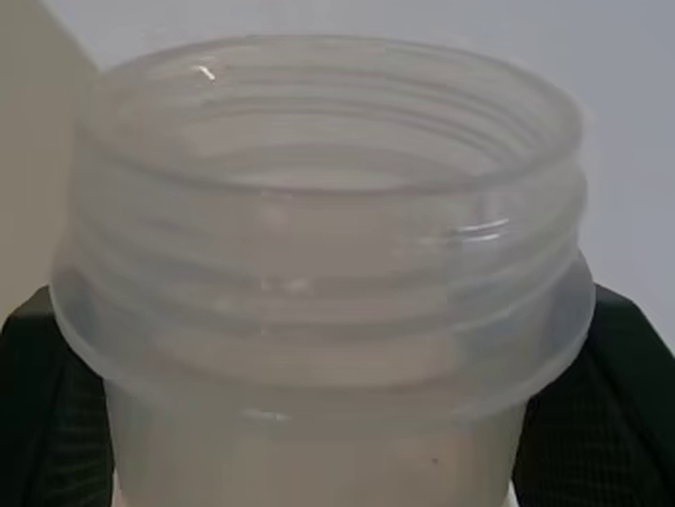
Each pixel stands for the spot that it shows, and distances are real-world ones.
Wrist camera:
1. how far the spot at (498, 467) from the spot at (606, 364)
1.7 cm
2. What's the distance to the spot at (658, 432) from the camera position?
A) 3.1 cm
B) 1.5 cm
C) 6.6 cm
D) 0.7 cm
C)
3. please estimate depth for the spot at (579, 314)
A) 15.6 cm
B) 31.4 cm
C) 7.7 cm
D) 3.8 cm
C)
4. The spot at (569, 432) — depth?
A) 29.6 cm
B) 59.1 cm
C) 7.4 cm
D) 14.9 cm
C)
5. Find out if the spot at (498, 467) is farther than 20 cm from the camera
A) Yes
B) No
B)
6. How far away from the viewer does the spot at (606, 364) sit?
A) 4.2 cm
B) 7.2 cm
B)
